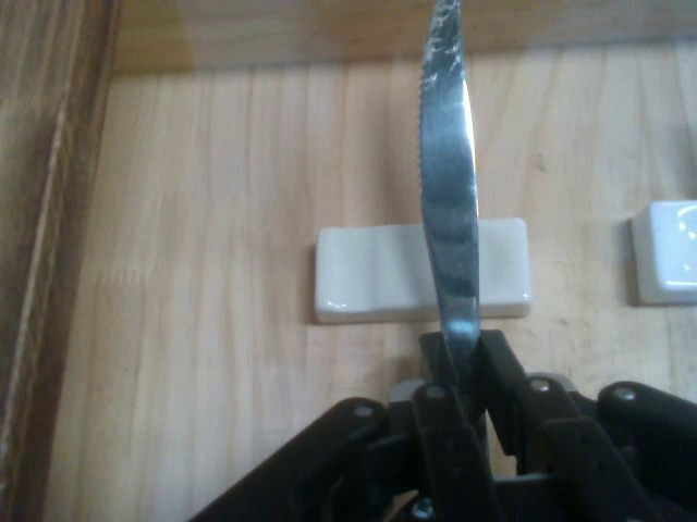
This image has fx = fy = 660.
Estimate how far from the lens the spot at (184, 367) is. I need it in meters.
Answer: 0.237 meters
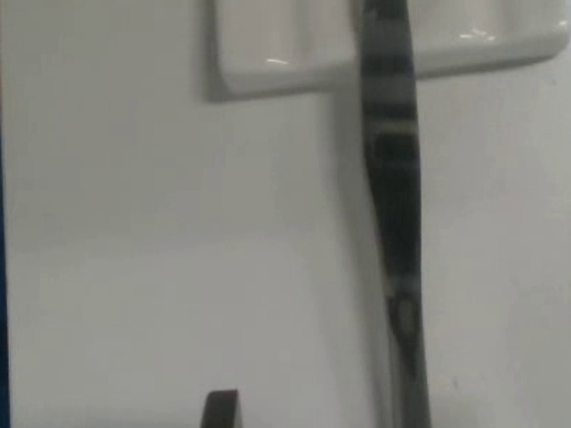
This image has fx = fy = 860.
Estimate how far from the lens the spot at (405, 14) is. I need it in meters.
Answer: 0.256 meters
